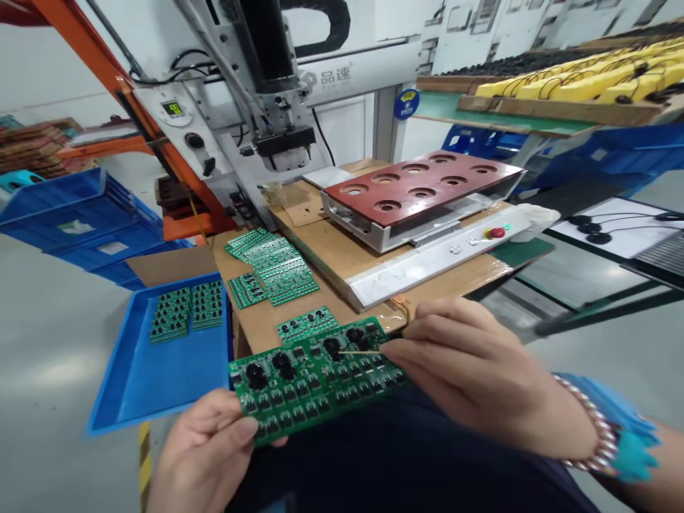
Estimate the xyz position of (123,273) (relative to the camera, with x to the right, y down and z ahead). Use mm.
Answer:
(-1096, 114, 1011)

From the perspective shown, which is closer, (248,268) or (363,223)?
(363,223)

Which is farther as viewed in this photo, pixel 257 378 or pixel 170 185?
pixel 170 185

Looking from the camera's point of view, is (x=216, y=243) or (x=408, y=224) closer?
(x=408, y=224)

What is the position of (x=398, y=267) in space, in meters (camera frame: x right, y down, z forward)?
(0.109, 0.028, 0.446)

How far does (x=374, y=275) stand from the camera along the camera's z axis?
43.0cm

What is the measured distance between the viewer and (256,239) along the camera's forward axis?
0.67 m

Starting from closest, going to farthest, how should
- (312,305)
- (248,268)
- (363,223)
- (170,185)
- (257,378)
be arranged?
(257,378) → (363,223) → (312,305) → (248,268) → (170,185)

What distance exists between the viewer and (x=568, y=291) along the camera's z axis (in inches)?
47.46

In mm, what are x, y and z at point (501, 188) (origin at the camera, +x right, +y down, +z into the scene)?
(348, -198, 529)

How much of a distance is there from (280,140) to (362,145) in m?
0.57

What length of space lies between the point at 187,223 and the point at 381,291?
3.090ft

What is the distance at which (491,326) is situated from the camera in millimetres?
145

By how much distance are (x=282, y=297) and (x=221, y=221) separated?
21.86 inches

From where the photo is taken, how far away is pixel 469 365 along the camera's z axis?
12.6 cm

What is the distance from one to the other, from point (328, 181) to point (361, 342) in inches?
24.87

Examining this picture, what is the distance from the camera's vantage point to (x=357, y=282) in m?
0.42

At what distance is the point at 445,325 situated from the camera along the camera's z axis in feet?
0.46

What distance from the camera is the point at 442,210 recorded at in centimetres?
49.2

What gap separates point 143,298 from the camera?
82.5cm

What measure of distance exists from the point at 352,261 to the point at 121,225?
1038 millimetres

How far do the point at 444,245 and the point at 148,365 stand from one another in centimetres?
102.9

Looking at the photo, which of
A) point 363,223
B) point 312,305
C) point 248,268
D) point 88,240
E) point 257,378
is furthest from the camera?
point 88,240
